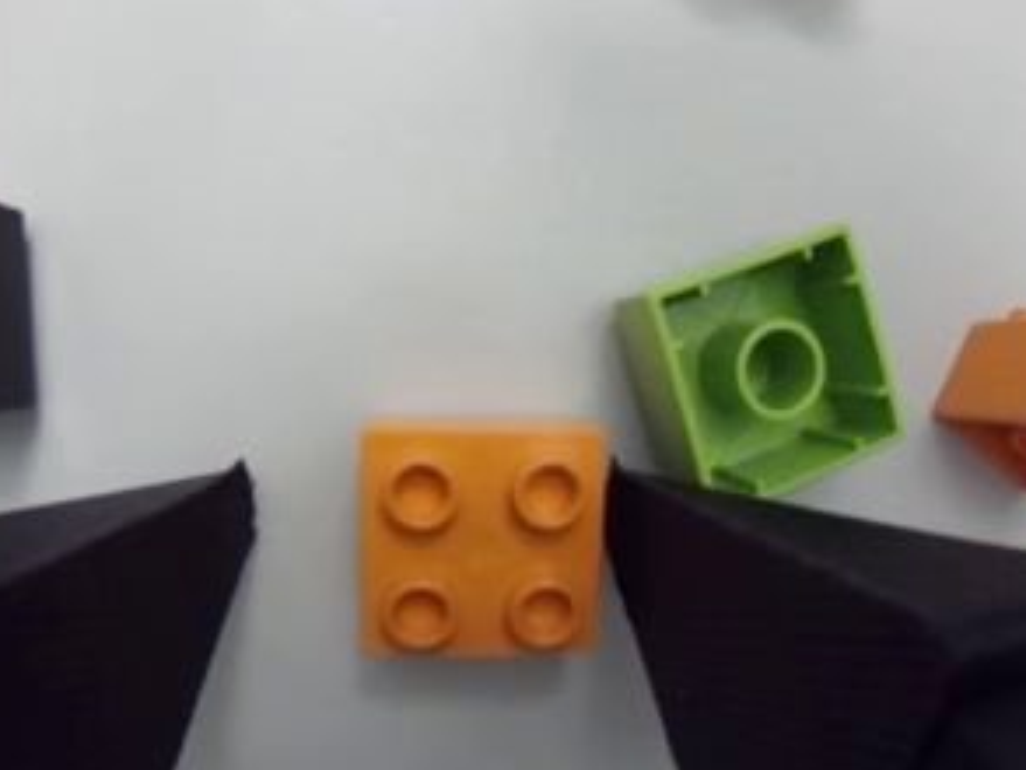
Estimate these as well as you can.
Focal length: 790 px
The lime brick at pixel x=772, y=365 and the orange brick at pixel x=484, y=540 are 47 mm apart.
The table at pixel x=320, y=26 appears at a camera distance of 122 mm.
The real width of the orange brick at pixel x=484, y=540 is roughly 31 mm.
